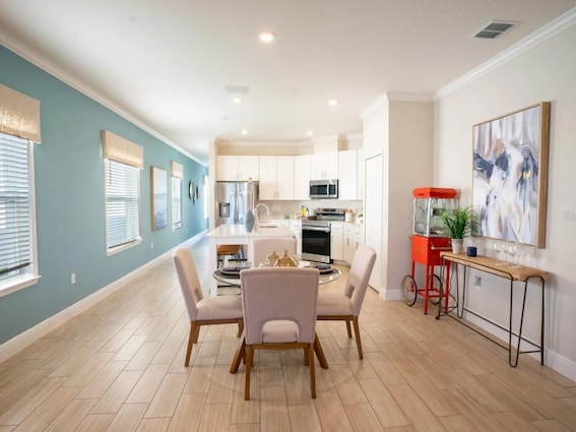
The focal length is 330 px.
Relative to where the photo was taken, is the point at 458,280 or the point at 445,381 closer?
the point at 445,381

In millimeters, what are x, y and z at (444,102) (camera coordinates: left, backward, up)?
(-1930, -4010, 1404)

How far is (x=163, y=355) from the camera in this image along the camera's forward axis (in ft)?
9.29

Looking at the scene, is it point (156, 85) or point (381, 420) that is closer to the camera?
point (381, 420)

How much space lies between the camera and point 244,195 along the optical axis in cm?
713

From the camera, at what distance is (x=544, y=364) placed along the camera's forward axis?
103 inches

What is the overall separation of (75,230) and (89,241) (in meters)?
0.35

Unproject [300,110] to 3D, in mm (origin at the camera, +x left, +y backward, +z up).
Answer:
(-185, -4927, 1590)

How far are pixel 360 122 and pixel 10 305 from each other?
5180 mm

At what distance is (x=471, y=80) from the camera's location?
349 centimetres

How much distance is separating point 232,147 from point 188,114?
2354 mm

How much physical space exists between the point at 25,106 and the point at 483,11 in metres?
3.78

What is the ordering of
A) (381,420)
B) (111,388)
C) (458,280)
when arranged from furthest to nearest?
(458,280), (111,388), (381,420)

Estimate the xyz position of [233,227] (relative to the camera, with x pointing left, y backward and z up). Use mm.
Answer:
(902, -5419, -183)

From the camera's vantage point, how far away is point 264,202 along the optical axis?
769 cm

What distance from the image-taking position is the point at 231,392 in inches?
89.9

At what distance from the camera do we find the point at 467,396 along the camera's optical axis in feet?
7.23

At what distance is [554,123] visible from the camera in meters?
2.54

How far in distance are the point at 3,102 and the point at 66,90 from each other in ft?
3.51

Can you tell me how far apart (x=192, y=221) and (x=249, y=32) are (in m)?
8.31

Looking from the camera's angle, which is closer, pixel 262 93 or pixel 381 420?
pixel 381 420

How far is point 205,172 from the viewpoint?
12917mm

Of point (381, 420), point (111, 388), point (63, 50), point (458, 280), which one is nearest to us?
point (381, 420)
